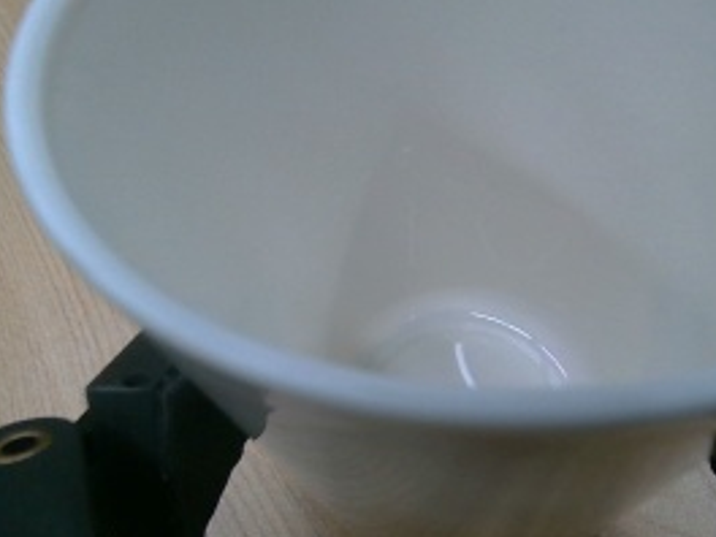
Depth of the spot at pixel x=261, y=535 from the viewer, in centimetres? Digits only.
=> 12
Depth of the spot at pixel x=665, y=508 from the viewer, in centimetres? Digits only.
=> 11
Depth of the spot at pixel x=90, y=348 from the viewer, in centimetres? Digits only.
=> 15
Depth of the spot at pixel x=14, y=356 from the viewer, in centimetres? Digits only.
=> 16
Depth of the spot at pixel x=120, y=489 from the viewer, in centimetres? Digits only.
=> 7
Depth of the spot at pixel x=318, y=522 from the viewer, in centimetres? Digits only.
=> 12
